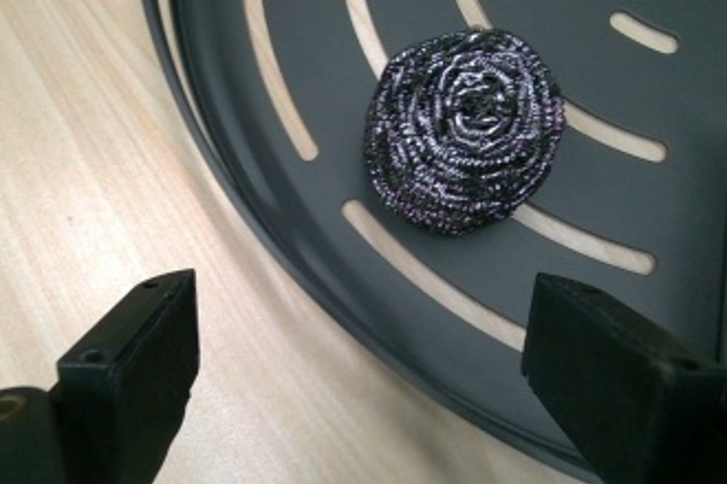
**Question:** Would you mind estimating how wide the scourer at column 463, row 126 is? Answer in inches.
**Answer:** Something like 2.4 in.

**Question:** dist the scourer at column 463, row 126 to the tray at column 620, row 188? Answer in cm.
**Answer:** Around 7.3 cm.

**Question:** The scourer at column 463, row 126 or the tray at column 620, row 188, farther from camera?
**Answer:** The tray, by depth.

